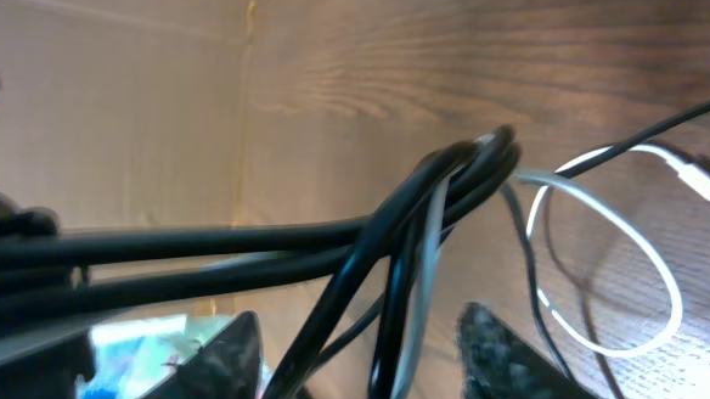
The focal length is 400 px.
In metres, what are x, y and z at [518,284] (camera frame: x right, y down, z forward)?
(0.108, 0.056, 0.259)

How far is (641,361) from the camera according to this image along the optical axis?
0.197 meters

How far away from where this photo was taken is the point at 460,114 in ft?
0.996

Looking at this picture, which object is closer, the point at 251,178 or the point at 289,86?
the point at 289,86

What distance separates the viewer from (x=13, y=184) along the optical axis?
672 mm

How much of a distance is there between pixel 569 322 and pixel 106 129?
2.585ft

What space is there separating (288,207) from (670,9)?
49.9 centimetres

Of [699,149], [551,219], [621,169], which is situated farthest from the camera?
[551,219]

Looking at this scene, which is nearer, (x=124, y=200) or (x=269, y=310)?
(x=269, y=310)

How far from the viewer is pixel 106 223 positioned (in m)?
0.743

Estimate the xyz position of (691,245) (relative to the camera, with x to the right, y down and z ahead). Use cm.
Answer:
(15.4, 2.1, 18.1)

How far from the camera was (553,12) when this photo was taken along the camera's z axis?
23.9cm

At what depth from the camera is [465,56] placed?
300 millimetres

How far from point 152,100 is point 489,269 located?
0.709 meters

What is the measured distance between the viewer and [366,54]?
1.375 feet

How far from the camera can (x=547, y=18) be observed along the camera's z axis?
0.793ft

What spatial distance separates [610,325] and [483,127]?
14.8cm

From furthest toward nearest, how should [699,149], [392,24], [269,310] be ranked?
1. [269,310]
2. [392,24]
3. [699,149]

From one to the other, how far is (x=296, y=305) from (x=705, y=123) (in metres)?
0.512

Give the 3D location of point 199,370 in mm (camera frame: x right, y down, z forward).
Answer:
(-26, 29, 66)

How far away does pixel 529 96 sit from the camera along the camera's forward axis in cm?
25.3

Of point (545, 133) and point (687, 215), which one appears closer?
point (687, 215)

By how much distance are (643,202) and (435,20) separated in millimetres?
213
